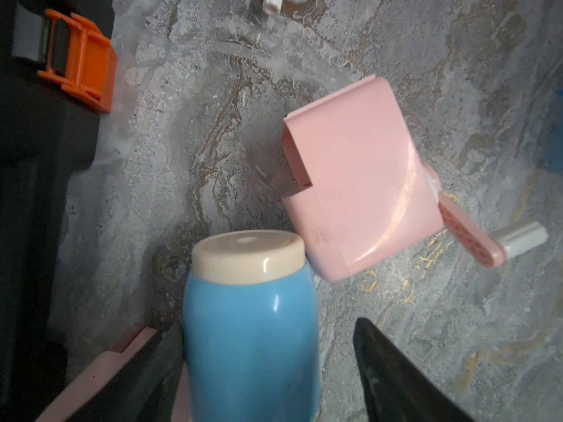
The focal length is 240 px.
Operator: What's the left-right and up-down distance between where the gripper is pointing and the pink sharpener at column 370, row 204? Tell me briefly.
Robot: Adjust 4.5 centimeters right and 3.8 centimeters up.
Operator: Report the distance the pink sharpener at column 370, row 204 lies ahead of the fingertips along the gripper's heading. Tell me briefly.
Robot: Close to 3.2 centimeters.
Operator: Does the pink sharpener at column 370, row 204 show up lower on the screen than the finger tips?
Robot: No.
